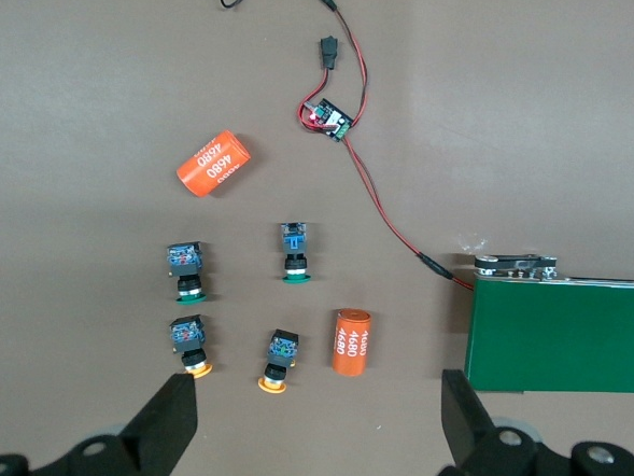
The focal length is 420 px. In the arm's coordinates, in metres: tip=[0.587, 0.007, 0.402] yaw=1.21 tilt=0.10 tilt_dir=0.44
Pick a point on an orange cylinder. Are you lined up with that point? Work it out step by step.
Orange cylinder: pixel (221, 158)
Where the gripper would land: (319, 222)
Error right in the image ~ -0.115 m
Error up in the image ~ 0.089 m
Image right, in the arm's axes = (cos(yaw), sin(yaw)) = (cos(1.21), sin(1.21)) = (0.353, 0.936)
Image up, in the arm's axes = (-sin(yaw), cos(yaw)) = (-0.936, 0.353)
Move = error right * image right + error up * image up = -0.115 * (0.353, 0.936) + 0.089 * (-0.936, 0.353) = (-0.124, -0.076) m
Goal = tip + move = (0.587, 0.007) + (-0.124, -0.076) = (0.463, -0.069) m
Distance to move = sqrt((-0.124)**2 + (-0.076)**2) = 0.145 m
Lined up (within 0.02 m)? 0.145 >= 0.02, so no
